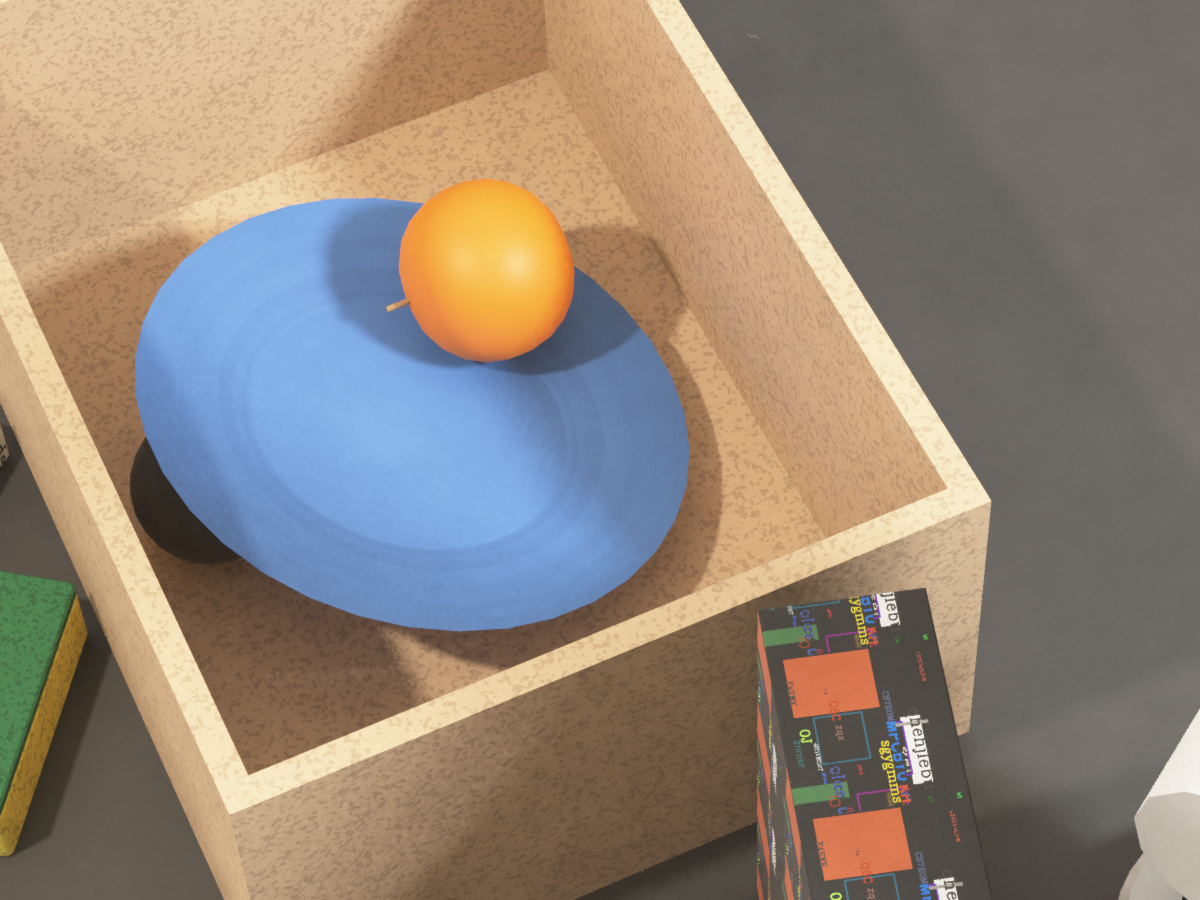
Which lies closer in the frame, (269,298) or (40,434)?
(40,434)

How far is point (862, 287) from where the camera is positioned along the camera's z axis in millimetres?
1634

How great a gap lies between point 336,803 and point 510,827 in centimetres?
9.4

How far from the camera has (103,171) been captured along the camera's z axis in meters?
1.626

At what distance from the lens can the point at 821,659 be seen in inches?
50.69

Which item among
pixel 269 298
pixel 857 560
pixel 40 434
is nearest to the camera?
pixel 857 560

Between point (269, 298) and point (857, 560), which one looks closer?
point (857, 560)

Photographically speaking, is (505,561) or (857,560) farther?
(505,561)

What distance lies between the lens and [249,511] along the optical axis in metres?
1.482

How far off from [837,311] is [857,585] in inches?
4.42

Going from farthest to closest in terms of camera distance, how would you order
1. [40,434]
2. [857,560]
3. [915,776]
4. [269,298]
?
[269,298], [40,434], [857,560], [915,776]

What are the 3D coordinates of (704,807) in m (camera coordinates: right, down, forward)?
(0.041, 0.140, 1.459)

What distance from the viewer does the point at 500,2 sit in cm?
165.4

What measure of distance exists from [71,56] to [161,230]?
12.3cm

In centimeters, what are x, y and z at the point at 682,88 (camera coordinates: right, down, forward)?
(3.3, -14.6, 150.6)

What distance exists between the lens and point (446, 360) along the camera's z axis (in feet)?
5.161

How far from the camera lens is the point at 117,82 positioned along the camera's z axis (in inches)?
62.43

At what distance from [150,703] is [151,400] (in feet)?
0.420

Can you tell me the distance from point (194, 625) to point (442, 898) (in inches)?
7.48

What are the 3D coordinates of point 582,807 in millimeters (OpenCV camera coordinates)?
(-7, 135, 1415)

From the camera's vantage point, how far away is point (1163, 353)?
5.280 feet

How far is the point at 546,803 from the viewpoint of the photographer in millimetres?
1400

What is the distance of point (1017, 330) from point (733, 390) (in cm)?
12.7
